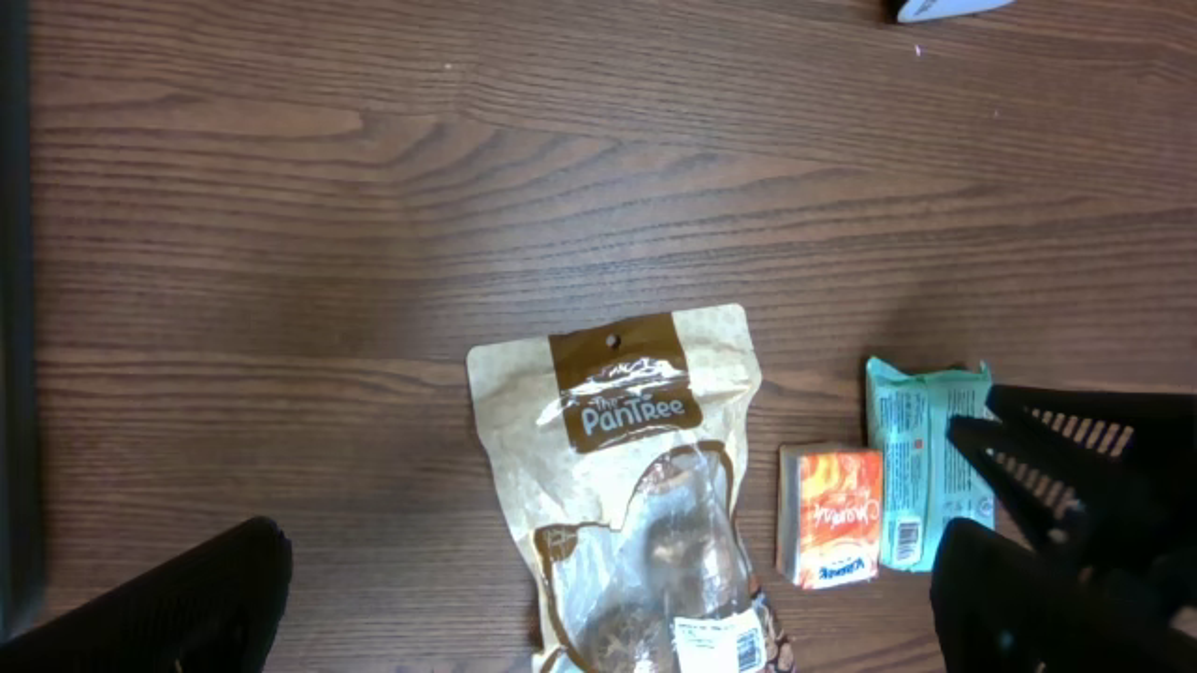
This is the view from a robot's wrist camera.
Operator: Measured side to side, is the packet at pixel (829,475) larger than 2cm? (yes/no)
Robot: yes
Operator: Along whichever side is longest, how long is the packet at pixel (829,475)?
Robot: 7.9cm
